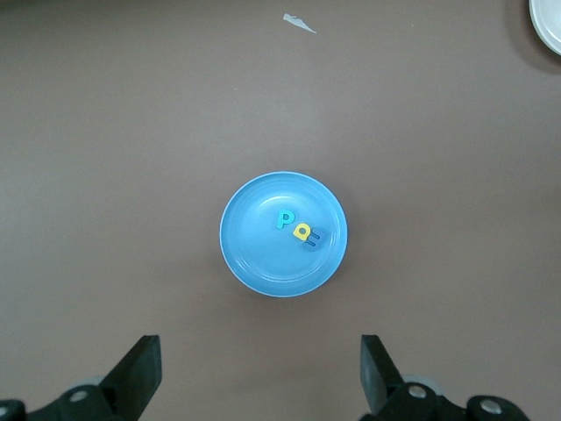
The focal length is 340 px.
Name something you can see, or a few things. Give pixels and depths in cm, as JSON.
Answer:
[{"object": "blue plate", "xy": [259, 260], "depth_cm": 54.7}]

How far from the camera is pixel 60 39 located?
51.2cm

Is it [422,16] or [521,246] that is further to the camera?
[521,246]

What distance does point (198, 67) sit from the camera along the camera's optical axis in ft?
1.705

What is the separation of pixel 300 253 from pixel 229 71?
304mm

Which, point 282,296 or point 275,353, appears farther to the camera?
point 275,353

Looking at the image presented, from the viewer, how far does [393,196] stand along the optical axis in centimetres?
54.7

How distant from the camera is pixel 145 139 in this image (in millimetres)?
530

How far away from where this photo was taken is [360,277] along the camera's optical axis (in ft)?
1.839

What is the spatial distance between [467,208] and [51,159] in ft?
2.205

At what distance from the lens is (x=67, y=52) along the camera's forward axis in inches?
20.24

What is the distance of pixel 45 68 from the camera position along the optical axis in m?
0.516

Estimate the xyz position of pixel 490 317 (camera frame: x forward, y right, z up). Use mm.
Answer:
(573, 352, -175)

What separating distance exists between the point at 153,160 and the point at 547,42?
630 mm

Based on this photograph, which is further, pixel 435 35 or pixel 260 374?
pixel 260 374

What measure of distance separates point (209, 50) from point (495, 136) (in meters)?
0.471

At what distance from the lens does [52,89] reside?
52.0 cm

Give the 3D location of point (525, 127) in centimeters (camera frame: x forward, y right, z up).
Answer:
(53.8, 38.8, 13.9)
